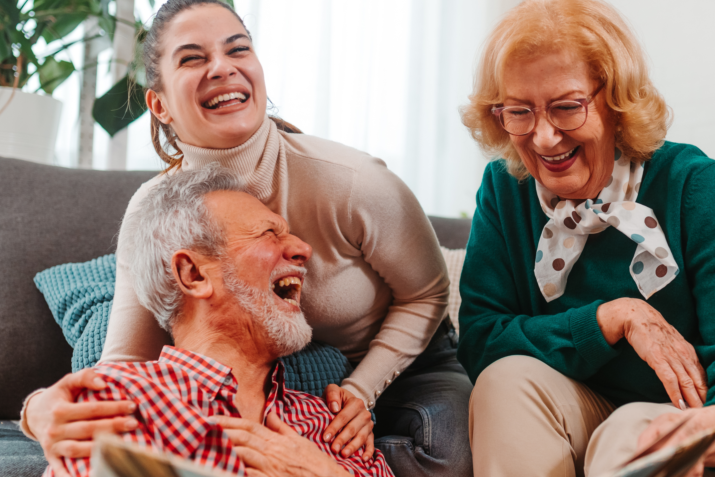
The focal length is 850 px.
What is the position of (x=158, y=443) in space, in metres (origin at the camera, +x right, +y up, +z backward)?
(-0.22, -0.23, -0.97)

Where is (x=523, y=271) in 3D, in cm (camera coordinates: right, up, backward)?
(29, -6, -146)

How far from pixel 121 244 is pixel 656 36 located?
2.72m

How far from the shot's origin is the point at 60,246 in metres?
1.85

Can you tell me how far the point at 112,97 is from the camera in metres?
2.54

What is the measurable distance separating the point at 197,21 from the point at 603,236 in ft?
2.61

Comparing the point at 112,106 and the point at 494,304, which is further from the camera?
the point at 112,106

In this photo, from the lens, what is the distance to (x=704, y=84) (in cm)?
326

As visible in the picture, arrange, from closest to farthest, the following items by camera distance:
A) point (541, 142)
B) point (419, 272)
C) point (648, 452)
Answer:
point (648, 452)
point (541, 142)
point (419, 272)

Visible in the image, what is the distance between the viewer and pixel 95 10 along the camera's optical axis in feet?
8.21

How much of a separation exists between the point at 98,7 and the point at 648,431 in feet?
6.88

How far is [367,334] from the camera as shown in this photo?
1.63m

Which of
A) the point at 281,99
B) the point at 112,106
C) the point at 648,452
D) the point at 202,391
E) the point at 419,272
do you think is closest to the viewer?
the point at 648,452

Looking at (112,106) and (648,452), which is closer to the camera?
(648,452)

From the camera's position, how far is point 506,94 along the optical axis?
4.44 ft

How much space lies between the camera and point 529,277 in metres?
1.45

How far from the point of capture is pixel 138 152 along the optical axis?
312cm

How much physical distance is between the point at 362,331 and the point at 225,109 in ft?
1.59

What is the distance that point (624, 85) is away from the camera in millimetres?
1306

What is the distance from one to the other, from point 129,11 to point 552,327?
1.96 meters

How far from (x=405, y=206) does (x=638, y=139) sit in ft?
1.44

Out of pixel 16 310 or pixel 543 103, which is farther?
pixel 16 310

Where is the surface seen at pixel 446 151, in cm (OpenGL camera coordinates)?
(40, 39, -383)
